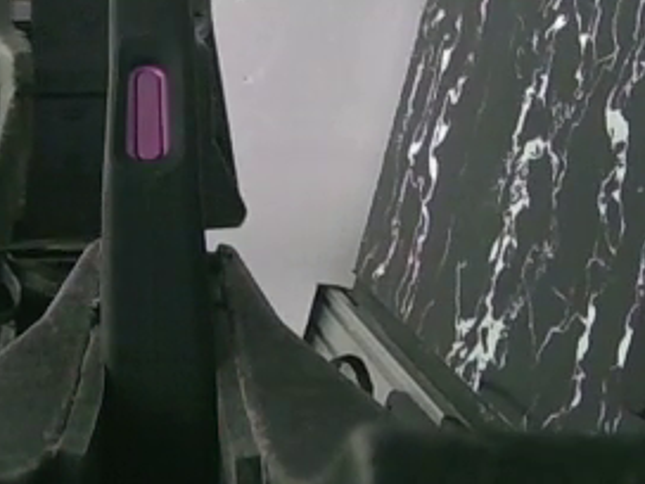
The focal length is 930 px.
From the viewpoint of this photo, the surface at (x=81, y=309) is 11 cm away.
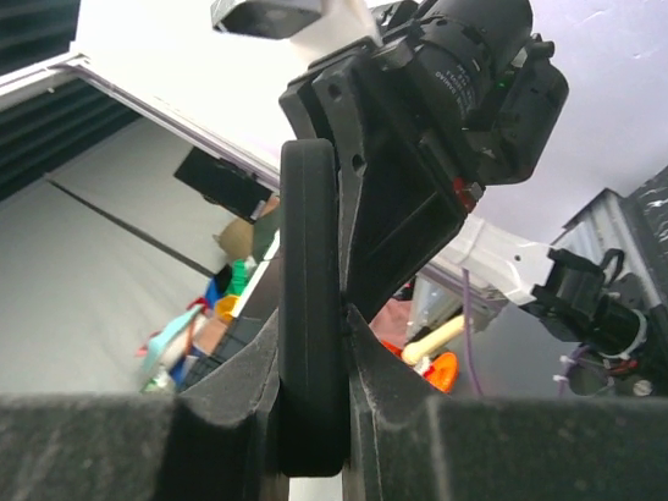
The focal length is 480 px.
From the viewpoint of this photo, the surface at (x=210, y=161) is 102 cm away.
